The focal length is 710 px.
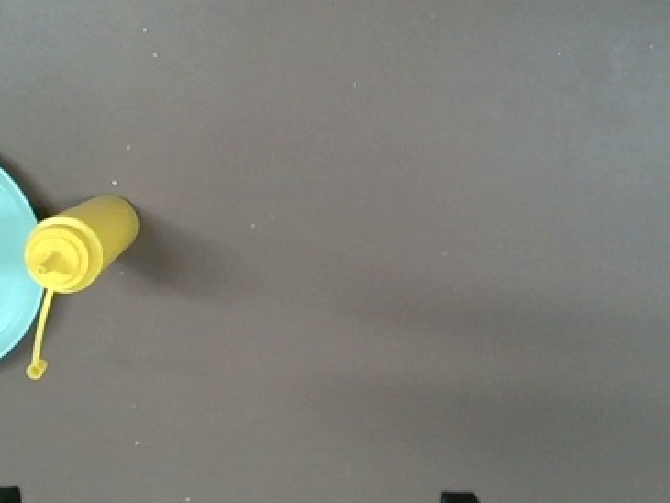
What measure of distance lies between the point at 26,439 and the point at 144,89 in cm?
30.9

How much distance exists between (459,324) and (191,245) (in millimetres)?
228

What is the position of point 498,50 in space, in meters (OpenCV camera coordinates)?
(0.124, -0.154, 0.553)

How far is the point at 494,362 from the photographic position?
23.69 inches

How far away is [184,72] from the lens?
1.754 ft

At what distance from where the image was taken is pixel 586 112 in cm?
56.8

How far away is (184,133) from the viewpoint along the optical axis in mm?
543

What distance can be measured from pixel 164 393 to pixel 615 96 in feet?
1.419

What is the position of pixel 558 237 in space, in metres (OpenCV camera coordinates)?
(0.179, -0.011, 0.586)

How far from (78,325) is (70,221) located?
0.175m

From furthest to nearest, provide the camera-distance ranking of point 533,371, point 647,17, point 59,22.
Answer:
1. point 533,371
2. point 647,17
3. point 59,22

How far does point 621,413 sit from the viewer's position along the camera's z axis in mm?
621

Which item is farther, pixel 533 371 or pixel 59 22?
pixel 533 371

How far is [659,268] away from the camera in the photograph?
1.964 feet

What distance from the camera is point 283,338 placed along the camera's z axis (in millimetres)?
581

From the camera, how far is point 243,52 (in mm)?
536

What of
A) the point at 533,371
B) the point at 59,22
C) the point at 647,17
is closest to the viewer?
the point at 59,22

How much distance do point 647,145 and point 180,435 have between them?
446 mm

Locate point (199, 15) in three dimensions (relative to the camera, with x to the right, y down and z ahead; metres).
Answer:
(-0.103, -0.178, 0.528)

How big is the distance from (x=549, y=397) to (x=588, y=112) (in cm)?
23.6

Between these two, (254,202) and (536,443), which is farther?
(536,443)

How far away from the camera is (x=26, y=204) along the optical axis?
1.706ft
